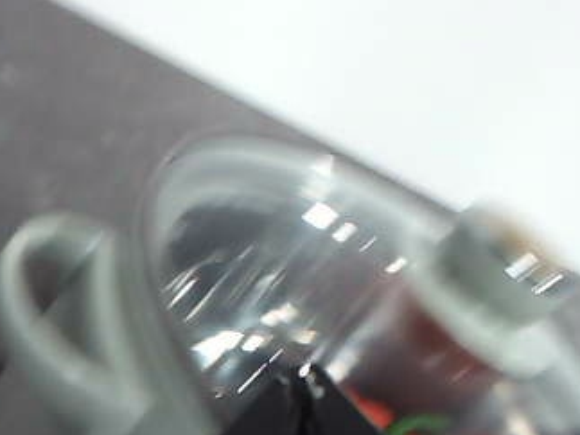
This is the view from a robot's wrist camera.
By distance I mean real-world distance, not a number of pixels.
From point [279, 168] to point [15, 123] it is 10.3 in.
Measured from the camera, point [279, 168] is 14.0 in away.
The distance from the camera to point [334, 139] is 36.8 in.
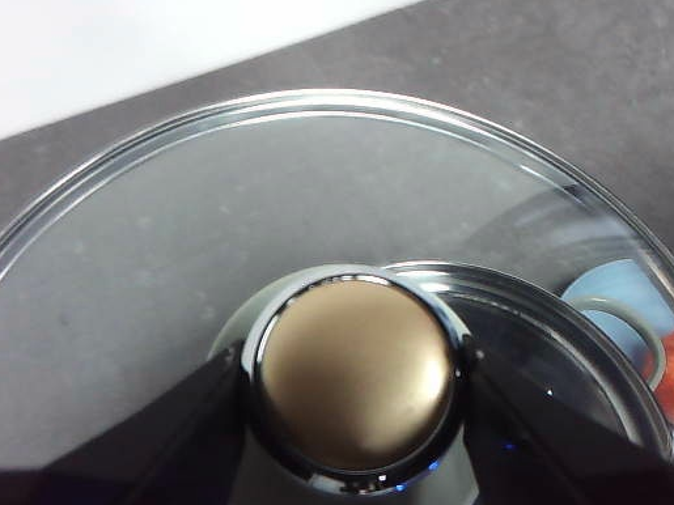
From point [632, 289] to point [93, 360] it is 17.6 in.
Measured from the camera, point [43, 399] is 18.8 in away.
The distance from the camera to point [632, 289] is 19.2 in.
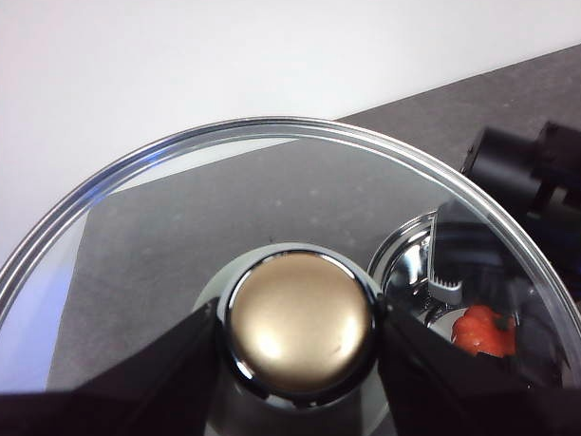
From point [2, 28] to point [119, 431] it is 30.9 in.
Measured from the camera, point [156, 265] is 27.8 in away.
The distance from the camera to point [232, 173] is 33.3 in.
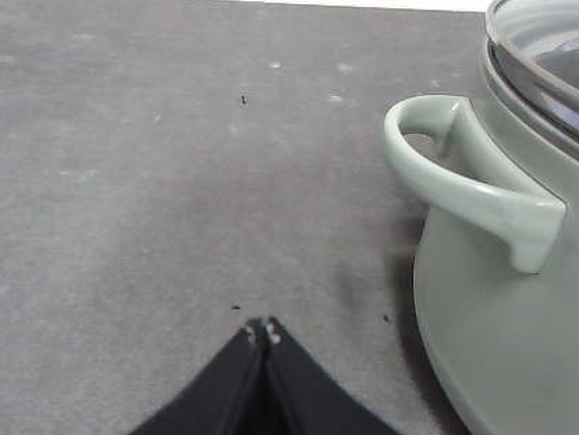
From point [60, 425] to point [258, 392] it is 6.4 in.
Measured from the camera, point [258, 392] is 4.4 in away.
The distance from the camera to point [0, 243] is 12.9 in.
